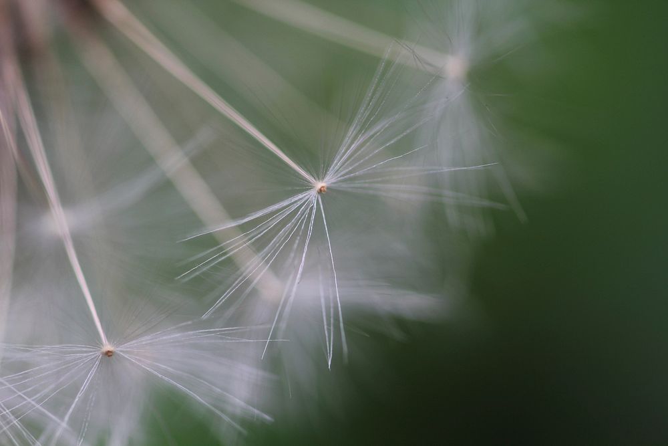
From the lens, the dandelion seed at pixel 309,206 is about 28 mm away.
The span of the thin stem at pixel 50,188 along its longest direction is 10 mm.
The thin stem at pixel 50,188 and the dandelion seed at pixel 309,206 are 9 mm apart.
